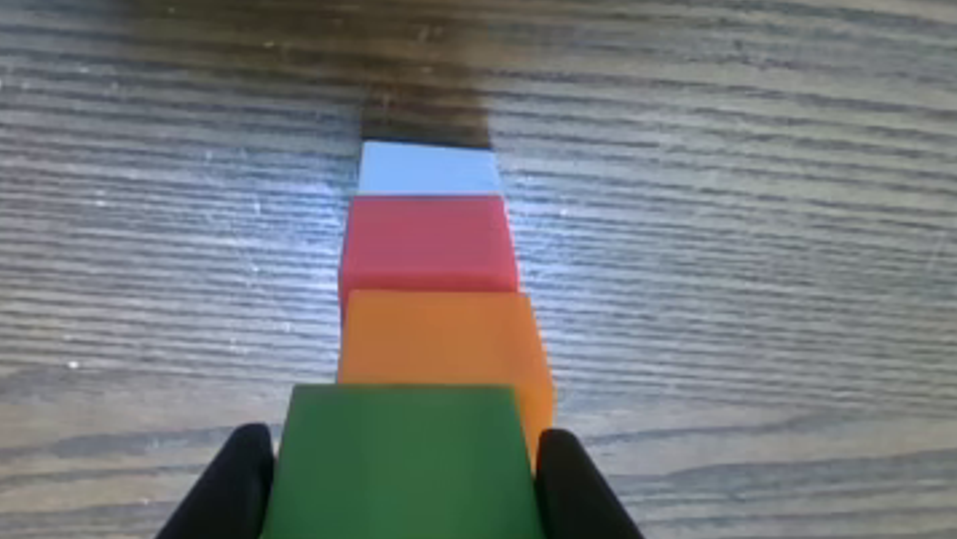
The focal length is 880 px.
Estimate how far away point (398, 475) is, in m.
0.088
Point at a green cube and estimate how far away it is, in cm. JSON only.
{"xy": [406, 537], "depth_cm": 8.1}
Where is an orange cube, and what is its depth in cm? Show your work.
Pixel: (422, 336)
Edge pixels: (348, 306), (550, 385)
Apparent size = sqrt((550 - 348)**2 + (385 - 306)**2) = 217 px
Actual size ~ 3.0 cm
Distance = focal length * actual size / apparent size = 880 * 3.0 / 217 = 12.2 cm
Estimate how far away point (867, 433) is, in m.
0.201
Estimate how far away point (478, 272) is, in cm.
13.1
